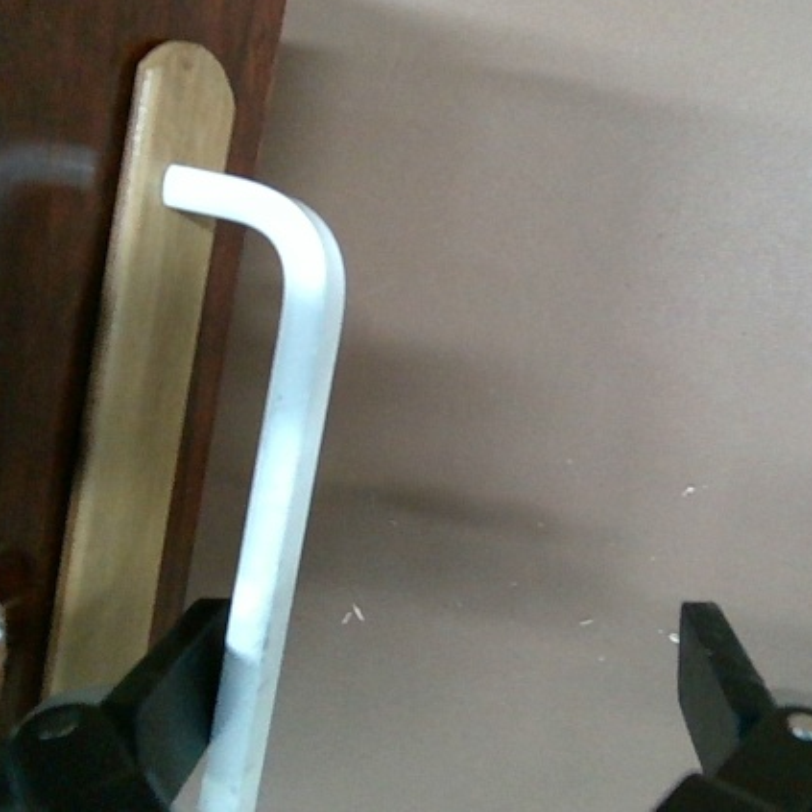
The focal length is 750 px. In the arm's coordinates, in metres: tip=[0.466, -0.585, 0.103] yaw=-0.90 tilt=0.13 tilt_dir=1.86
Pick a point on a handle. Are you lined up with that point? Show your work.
Handle: pixel (279, 465)
Going straight down, the gripper lands at: (517, 516)
Error right in the picture ~ -0.023 m
Error up in the picture ~ 0.046 m
Picture right, in the arm's axes = (cos(yaw), sin(yaw)) = (cos(-0.90), sin(-0.90)) = (0.622, -0.783)
Picture up, in the arm's axes = (-sin(yaw), cos(yaw)) = (0.783, 0.622)
Move = error right * picture right + error up * picture up = -0.023 * (0.622, -0.783) + 0.046 * (0.783, 0.622) = (0.022, 0.047) m
Goal = tip + move = (0.466, -0.585) + (0.022, 0.047) = (0.488, -0.538) m
Distance to move = sqrt(0.022**2 + 0.047**2) = 0.052 m
Lined up (within 0.02 m)? 0.052 >= 0.02, so no
